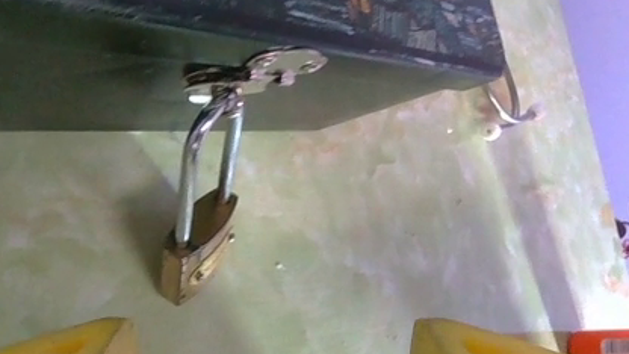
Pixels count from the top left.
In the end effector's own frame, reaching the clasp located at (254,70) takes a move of 5 mm to the left, 18 mm up and 54 mm forward.
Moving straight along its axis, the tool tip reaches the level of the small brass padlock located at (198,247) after 63 mm.
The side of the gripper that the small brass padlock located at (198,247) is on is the left.
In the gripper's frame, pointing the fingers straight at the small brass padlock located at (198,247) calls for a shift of 22 mm to the left and 41 mm down.
